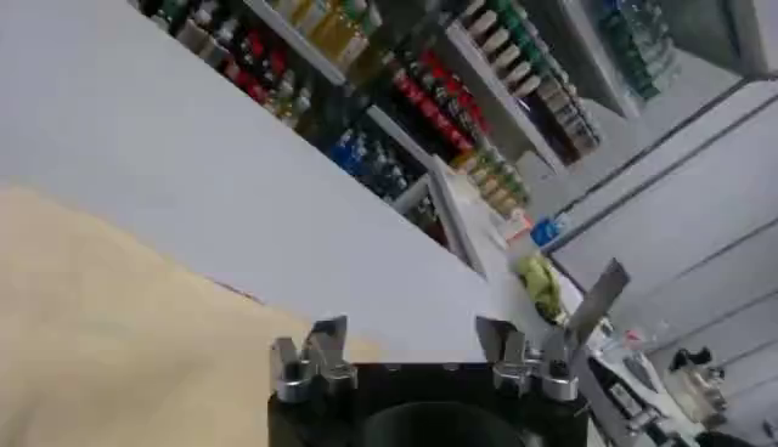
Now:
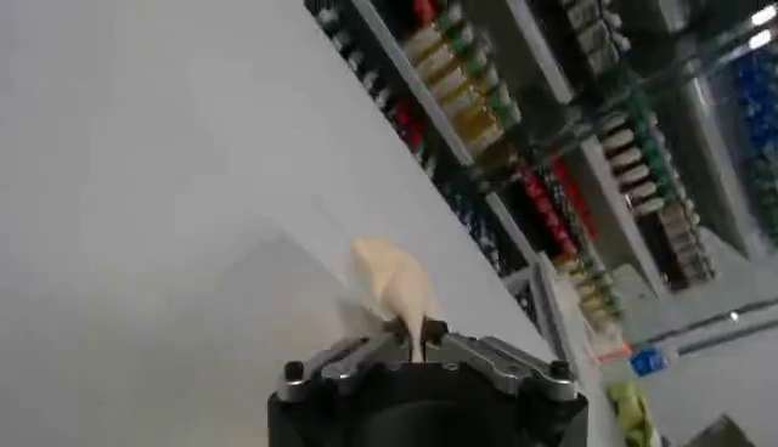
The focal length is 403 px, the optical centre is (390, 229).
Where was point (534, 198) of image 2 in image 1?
[417, 104]
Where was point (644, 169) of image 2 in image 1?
[515, 49]
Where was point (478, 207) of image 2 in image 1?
[367, 128]
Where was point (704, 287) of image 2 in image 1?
[593, 153]
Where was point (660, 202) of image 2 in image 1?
[537, 80]
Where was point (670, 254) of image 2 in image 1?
[557, 129]
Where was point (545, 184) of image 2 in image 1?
[424, 86]
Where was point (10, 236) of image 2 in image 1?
out of view
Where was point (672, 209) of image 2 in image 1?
[550, 85]
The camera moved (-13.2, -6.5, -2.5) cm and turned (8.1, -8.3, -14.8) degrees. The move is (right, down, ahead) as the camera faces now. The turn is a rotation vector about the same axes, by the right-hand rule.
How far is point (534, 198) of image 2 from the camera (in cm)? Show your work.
In image 1: (417, 104)
Lens distortion: small
With the camera's turn undone = (417, 104) rotated by (-8.1, 8.3, 14.8) degrees = (498, 180)
Shift in x = 498 - 534 = -36 px
Pixels from centre = 498 - 390 = 108 px
Depth = (focal length * move right - pixels from centre * move ahead) / shift = (403 * (-13.2) - 108 * (-2.5)) / (-36) = (-5319.6 - (-270)) / (-36) = -5049.6 / (-36) = 140.3 cm
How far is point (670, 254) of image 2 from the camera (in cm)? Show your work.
In image 1: (557, 129)
Lens distortion: small
With the camera's turn undone = (557, 129) rotated by (-8.1, 8.3, 14.8) degrees = (640, 238)
Shift in x = 640 - 670 = -30 px
Pixels from centre = 640 - 390 = 250 px
Depth = (focal length * move right - pixels from centre * move ahead) / shift = (403 * (-13.2) - 250 * (-2.5)) / (-30) = (-5319.6 - (-625)) / (-30) = -4694.6 / (-30) = 156.5 cm
